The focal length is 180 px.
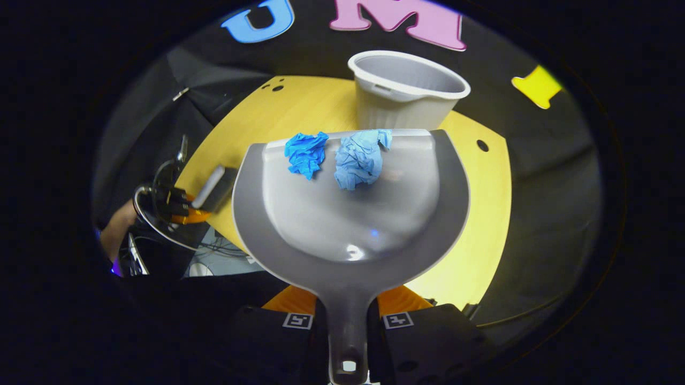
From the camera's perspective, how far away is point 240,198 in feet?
0.432

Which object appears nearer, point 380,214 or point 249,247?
point 249,247

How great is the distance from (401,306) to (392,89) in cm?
23.7

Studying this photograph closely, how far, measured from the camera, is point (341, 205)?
5.83 inches

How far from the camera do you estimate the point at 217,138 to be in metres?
0.442

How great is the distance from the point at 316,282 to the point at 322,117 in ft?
1.486

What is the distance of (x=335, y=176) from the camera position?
0.495 feet

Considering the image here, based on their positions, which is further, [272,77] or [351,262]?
[272,77]

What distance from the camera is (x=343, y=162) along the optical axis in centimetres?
14.9

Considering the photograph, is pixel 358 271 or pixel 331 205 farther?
pixel 331 205

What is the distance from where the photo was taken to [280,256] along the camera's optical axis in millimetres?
120

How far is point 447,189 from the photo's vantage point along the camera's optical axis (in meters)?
0.125

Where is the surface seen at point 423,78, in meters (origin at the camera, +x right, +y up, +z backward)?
(0.175, 0.295, -0.259)

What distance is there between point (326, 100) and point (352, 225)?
0.493 metres

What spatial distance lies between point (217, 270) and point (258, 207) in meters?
1.411

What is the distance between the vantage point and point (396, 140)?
14.7 centimetres

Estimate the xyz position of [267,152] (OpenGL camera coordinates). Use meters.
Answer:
(-0.083, 0.055, -0.169)

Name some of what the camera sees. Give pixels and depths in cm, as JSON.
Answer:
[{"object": "round yellow wood-grain desktop", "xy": [481, 224], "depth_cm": 28.9}]
